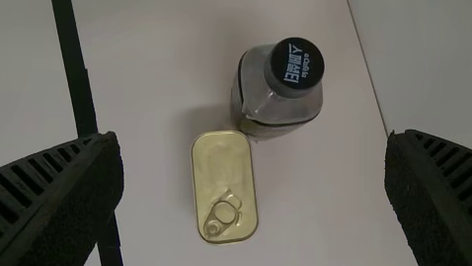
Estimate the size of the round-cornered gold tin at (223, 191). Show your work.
Real span ~ 10.0 cm
Edges: (217, 131), (229, 242)
Span in the image = sqrt((229 - 217)**2 + (242 - 131)**2) = 112 px
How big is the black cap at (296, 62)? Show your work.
Real span ~ 4.2 cm
Edges: (293, 97), (299, 37)
Span in the image = sqrt((299 - 293)**2 + (97 - 37)**2) = 60 px
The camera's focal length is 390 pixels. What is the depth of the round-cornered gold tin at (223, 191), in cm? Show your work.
Distance from the camera = focal length * real span / span in the image = 390 * 10.0 / 112 = 34.8 cm
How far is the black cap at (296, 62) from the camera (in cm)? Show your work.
Distance from the camera = focal length * real span / span in the image = 390 * 4.2 / 60 = 27.3 cm
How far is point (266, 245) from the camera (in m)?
0.39
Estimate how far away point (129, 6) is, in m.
0.41
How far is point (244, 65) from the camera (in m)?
0.30
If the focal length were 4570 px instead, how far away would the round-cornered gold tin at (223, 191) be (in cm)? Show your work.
Distance from the camera = focal length * real span / span in the image = 4570 * 10.0 / 112 = 408.0 cm
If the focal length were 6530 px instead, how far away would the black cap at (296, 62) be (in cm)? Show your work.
Distance from the camera = focal length * real span / span in the image = 6530 * 4.2 / 60 = 457.1 cm
